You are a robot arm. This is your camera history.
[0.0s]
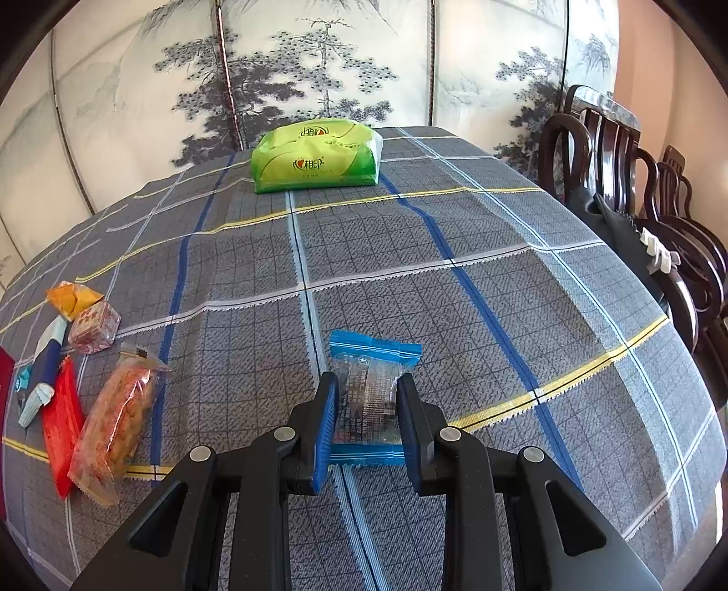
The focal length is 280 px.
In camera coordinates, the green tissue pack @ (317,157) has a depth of twenty-four centimetres.
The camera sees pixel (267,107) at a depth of forty-six centimetres.
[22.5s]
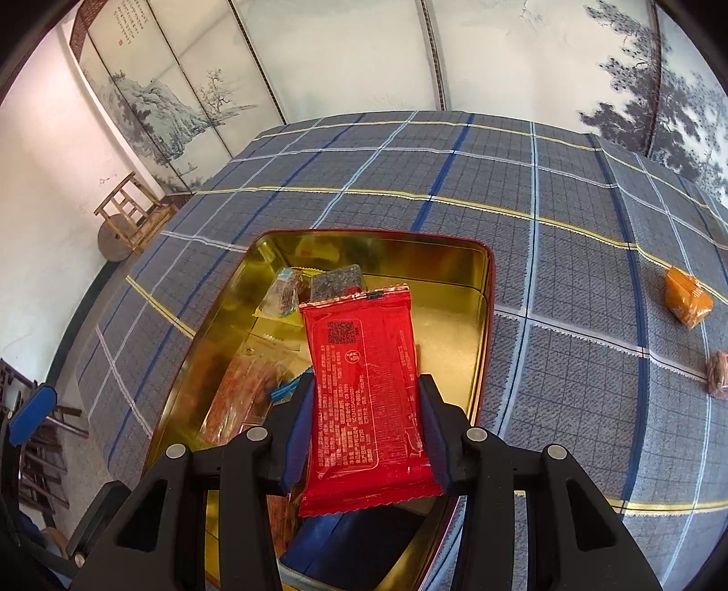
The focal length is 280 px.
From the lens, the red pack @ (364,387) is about eleven centimetres away.
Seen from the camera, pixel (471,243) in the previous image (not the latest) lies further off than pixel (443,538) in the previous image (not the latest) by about twelve centimetres.
